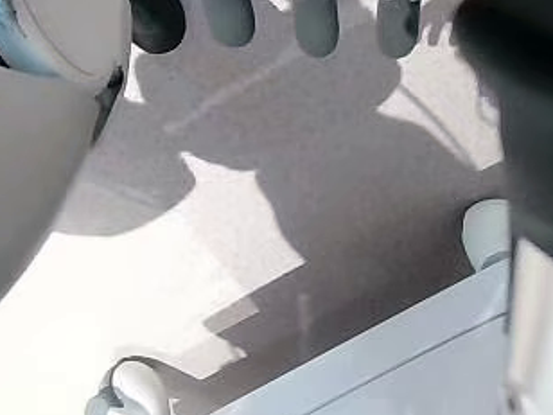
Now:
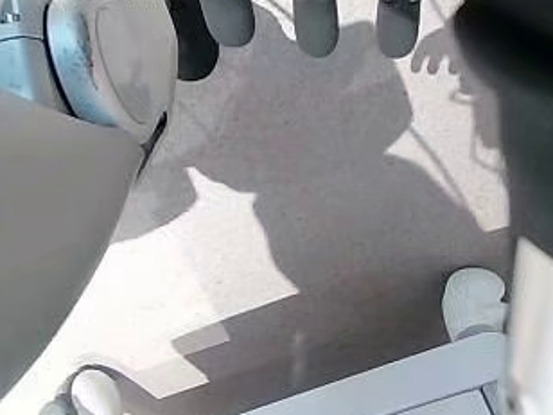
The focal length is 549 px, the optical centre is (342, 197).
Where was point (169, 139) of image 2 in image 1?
[157, 118]
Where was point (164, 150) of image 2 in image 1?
[154, 130]
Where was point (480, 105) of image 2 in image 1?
hidden
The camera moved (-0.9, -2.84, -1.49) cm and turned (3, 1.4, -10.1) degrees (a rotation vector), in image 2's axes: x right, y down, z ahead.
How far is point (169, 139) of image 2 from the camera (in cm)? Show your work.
Match in image 1: (157, 118)
Lens distortion: small
With the camera's turn undone = (157, 118) rotated by (-3, -1.4, 10.1) degrees = (158, 114)
Parallax in y = 114 - 139 = -25 px
Pixels from centre = 114 - 197 = -83 px
Depth = (focal length · move down - pixels from centre · move ahead) / parallax = (549 · (-2.84) - (-83) · (-1.49)) / (-25) = (-1559.16 - 123.67) / (-25) = -1682.83 / (-25) = 67.3 cm
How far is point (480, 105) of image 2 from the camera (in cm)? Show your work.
Match in image 1: hidden, so can't triangulate
Estimated depth ≈ 68.6 cm
